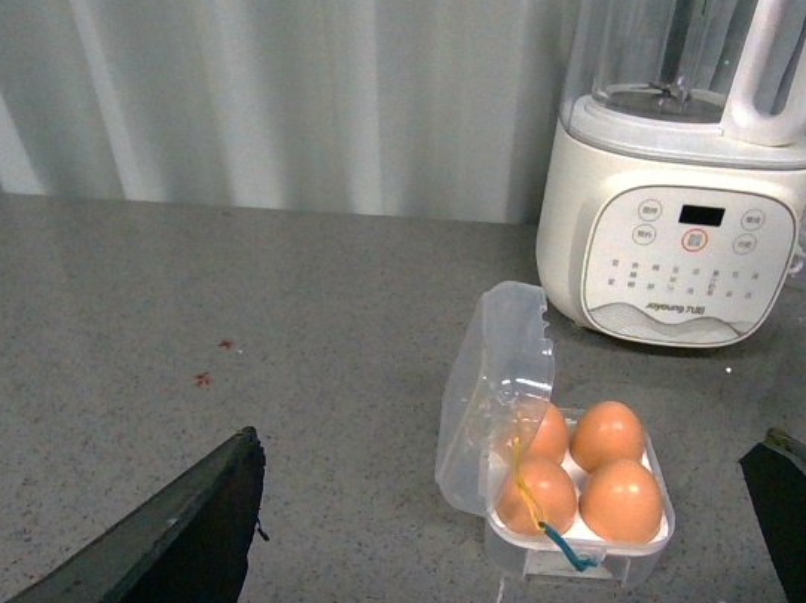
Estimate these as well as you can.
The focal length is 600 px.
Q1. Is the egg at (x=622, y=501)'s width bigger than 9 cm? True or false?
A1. false

